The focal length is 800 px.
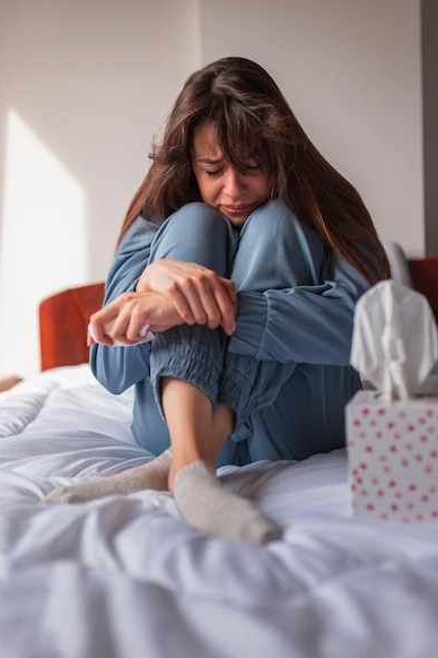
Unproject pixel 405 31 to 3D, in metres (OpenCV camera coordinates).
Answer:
(0.57, -0.90, 2.42)

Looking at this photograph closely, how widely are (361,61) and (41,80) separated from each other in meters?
1.07

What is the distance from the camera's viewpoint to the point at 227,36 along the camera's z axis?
2.45m

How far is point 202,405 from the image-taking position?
1012mm

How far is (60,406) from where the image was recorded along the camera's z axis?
1713 mm

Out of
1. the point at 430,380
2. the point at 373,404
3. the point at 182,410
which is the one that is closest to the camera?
the point at 373,404

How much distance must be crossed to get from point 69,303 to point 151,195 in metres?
1.17

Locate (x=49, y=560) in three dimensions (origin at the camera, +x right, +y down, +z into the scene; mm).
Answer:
(-164, 223, 773)

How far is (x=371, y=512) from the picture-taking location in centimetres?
85

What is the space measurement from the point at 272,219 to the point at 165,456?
0.39 m

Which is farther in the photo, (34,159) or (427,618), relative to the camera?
(34,159)

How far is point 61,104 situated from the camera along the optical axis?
8.83 feet

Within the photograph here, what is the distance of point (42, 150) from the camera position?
8.93ft

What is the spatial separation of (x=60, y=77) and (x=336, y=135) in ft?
3.13

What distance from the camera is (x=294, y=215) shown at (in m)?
1.22

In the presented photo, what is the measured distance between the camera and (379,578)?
0.71 m

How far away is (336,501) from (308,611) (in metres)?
0.28

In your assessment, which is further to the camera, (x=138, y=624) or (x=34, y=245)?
(x=34, y=245)

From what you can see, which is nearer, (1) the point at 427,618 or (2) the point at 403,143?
(1) the point at 427,618

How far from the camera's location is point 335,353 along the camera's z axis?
1.12m

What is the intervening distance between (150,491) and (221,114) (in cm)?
61

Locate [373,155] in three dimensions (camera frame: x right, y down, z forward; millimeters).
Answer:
(477, -536, 2464)

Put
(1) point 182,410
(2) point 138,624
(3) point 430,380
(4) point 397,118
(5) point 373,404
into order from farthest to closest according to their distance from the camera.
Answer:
(4) point 397,118 > (3) point 430,380 > (1) point 182,410 > (5) point 373,404 > (2) point 138,624
